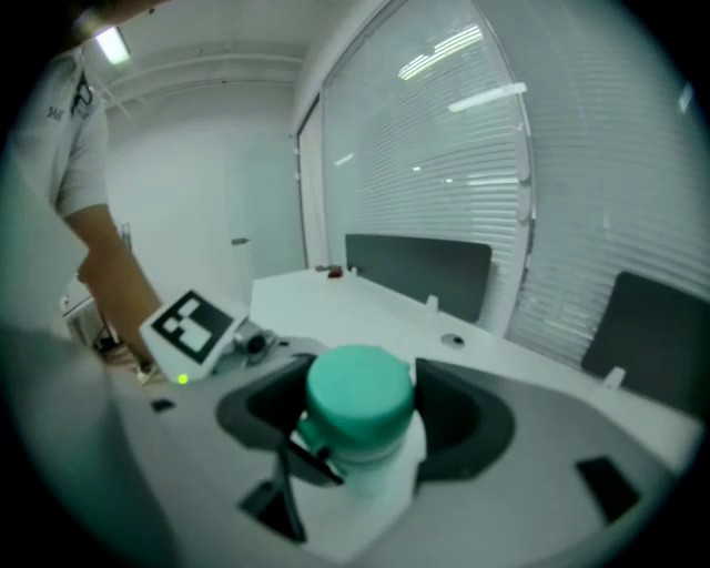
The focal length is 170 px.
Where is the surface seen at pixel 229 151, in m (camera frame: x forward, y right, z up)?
(1.449, -1.597, 1.592)

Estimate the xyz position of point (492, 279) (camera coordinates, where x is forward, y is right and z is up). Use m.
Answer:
(0.404, 0.383, 0.002)

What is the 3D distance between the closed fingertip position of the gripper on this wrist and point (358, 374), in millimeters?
34

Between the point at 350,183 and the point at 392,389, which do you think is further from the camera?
the point at 350,183

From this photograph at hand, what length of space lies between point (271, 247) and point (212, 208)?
0.90m

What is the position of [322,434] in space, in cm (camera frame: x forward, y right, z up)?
(6.1, -1.7, -7.2)

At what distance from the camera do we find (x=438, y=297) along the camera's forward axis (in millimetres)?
534

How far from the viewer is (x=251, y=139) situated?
1.53 m

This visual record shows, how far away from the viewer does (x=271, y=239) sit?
200.4 cm

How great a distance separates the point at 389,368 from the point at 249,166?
2.53 meters

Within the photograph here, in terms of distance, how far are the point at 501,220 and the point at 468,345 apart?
0.35 metres

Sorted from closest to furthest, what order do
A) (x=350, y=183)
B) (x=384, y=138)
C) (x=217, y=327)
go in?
(x=217, y=327)
(x=384, y=138)
(x=350, y=183)

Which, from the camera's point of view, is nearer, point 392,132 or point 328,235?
point 392,132

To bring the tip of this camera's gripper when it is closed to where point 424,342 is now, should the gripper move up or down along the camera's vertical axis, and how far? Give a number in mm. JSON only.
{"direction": "down", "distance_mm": 115}

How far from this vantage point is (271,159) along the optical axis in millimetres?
1735

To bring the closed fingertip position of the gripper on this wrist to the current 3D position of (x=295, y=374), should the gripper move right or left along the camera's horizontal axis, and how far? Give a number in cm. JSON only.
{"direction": "left", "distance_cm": 2.3}

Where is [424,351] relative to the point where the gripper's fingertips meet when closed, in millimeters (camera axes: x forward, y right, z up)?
(278, 173, -126)

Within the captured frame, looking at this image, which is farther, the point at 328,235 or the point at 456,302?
the point at 328,235

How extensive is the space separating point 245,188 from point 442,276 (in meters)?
2.33

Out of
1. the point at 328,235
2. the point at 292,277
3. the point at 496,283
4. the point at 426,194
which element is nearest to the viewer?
the point at 496,283

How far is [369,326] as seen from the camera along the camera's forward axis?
0.51 meters

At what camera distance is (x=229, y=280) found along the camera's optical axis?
1.83 metres

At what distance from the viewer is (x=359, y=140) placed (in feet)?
2.48

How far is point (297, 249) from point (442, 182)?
2061 mm

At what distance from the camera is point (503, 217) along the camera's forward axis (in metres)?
0.34

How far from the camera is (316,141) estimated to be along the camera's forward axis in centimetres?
136.9

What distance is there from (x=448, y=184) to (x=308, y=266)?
6.943ft
